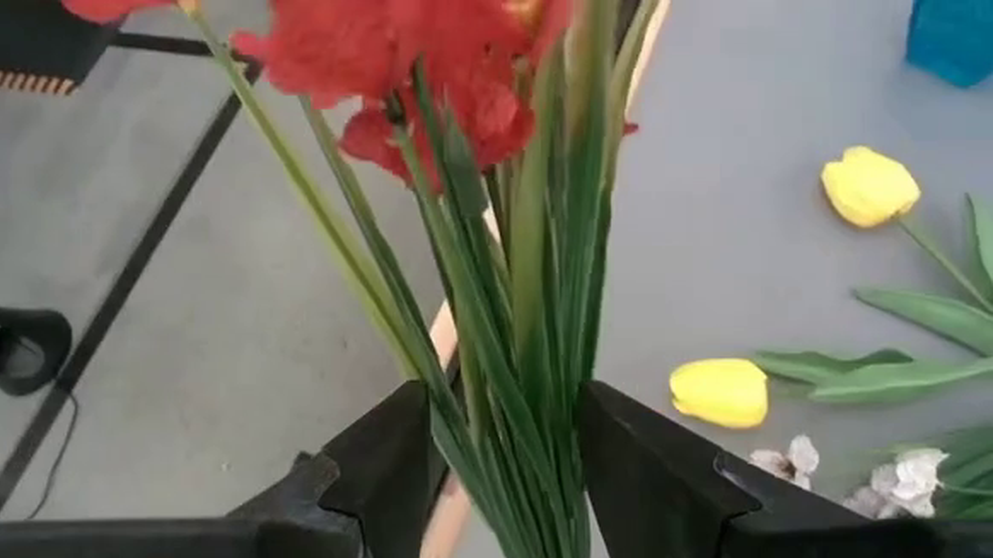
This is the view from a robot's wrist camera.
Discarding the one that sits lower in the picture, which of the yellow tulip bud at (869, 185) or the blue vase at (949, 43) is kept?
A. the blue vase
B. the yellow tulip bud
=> A
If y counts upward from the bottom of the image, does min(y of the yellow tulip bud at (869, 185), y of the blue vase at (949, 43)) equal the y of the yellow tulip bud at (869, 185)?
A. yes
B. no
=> A
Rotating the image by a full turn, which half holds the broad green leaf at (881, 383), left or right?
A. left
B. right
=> B
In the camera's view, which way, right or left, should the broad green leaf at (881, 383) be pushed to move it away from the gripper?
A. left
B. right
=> B
